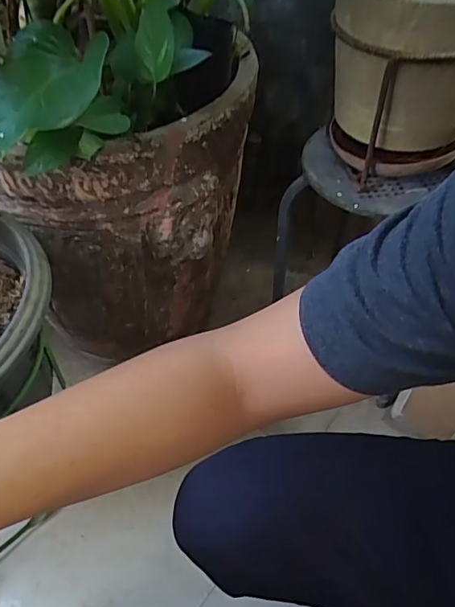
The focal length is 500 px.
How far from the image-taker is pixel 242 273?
1244 mm

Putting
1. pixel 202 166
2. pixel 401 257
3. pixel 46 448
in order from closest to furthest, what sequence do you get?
pixel 46 448
pixel 401 257
pixel 202 166

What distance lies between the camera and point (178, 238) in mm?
763

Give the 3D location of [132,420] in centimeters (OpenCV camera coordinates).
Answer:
(-6.1, 7.5, 30.9)

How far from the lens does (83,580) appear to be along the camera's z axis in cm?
76.8

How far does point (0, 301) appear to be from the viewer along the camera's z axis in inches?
23.77

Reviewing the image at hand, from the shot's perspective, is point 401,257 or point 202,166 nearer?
point 401,257

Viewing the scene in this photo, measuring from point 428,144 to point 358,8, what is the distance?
0.197 meters

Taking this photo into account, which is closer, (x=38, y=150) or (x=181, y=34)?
(x=38, y=150)

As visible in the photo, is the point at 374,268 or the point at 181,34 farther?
the point at 181,34

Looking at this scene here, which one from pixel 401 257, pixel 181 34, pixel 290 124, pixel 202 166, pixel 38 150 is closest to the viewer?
pixel 401 257

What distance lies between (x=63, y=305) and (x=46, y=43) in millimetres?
420

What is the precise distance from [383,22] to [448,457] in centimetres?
51.0

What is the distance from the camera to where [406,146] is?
2.300ft

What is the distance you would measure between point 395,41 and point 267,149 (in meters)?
0.744

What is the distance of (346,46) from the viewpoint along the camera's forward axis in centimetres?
65.8

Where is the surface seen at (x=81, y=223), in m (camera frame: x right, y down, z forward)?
(-0.208, -0.112, 0.718)

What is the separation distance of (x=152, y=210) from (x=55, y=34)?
0.771 feet

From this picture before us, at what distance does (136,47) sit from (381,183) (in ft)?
1.284

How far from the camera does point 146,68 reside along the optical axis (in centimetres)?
57.5

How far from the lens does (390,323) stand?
30.6 centimetres

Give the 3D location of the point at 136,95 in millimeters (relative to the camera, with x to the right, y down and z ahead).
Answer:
(-119, -267, 676)

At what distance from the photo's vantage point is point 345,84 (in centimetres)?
68.5
